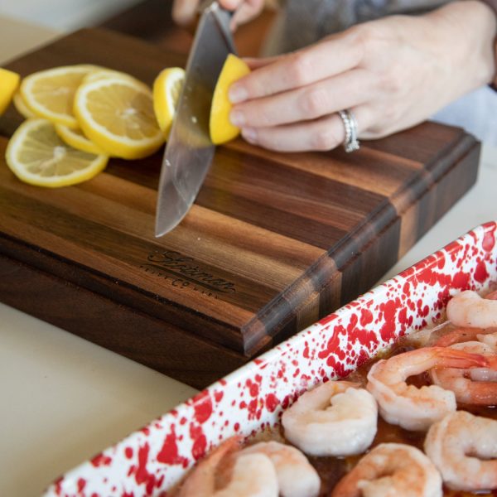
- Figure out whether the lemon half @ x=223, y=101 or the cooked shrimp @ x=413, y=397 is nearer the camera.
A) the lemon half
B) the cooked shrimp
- B)
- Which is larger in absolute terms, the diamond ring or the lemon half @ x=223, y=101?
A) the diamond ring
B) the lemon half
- B)
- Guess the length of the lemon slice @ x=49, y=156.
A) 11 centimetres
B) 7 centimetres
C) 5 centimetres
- C)
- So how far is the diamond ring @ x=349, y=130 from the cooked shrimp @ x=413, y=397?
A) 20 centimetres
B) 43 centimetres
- A)
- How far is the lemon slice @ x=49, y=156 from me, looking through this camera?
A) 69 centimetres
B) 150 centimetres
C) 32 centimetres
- A)
